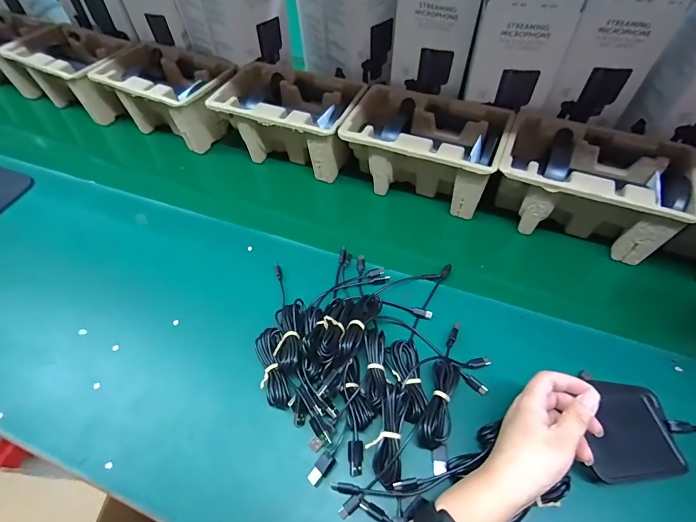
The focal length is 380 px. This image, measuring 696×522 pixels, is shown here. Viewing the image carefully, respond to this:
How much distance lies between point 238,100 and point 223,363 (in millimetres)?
416

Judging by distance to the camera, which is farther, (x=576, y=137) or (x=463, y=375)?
(x=576, y=137)

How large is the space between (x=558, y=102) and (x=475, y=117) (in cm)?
12.3

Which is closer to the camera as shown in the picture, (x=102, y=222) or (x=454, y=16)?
(x=454, y=16)

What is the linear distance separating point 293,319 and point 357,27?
0.49 m

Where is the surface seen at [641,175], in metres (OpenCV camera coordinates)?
(0.387, -0.113, 0.499)

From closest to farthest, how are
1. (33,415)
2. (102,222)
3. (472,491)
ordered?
1. (472,491)
2. (33,415)
3. (102,222)

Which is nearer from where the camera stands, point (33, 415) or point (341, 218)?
point (33, 415)

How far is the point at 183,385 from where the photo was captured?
1.428 ft

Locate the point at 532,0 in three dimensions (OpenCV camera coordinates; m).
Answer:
(0.223, -0.316, 0.459)

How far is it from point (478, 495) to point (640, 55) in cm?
57.5

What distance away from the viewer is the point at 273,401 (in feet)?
1.33

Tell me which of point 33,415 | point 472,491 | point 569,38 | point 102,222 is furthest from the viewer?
point 102,222

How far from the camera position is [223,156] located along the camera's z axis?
706 mm

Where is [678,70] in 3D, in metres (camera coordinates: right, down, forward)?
(0.434, -0.250, 0.497)

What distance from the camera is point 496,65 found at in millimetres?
531

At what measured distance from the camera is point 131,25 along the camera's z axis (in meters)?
0.73

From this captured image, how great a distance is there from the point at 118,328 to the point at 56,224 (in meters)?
0.23

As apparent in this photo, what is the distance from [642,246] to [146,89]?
2.528 feet

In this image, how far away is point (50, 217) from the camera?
0.59m

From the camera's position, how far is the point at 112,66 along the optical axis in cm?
67.8

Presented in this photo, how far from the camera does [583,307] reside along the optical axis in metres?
0.58

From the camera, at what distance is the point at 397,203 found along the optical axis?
624 mm
